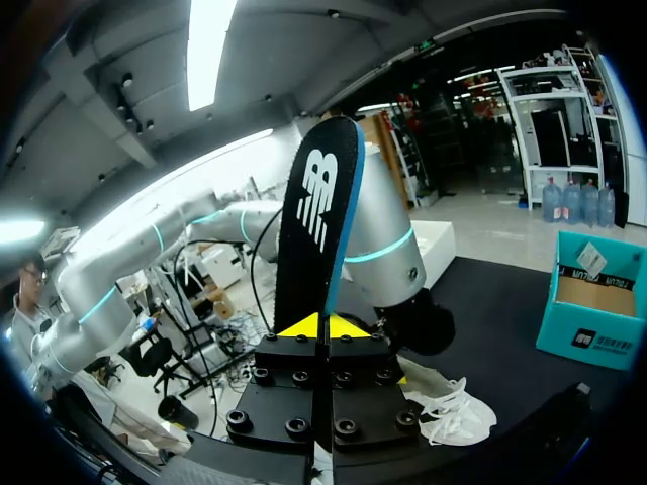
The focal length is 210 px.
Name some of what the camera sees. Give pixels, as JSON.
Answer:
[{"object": "insole", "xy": [315, 216]}]

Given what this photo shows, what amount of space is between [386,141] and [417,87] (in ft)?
5.44

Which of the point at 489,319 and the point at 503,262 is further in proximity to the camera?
the point at 503,262

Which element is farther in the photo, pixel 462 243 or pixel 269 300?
pixel 269 300

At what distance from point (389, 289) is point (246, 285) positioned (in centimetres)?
351.3

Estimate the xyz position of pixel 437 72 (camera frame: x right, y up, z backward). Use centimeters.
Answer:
(202.1, 299.3, -258.6)

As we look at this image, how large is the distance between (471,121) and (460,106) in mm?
341

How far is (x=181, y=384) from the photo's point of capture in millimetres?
1443

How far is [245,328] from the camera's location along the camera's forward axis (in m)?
2.04

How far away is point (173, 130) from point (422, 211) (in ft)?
16.56

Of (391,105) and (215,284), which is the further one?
(215,284)

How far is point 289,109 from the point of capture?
4.61 meters

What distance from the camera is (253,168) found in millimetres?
4467

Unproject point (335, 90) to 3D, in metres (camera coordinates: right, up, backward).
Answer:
(0.211, 3.117, -3.743)

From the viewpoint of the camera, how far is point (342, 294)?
825 mm

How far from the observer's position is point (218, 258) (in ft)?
11.27

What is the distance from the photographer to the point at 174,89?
2.03m

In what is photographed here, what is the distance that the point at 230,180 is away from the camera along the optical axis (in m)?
4.26
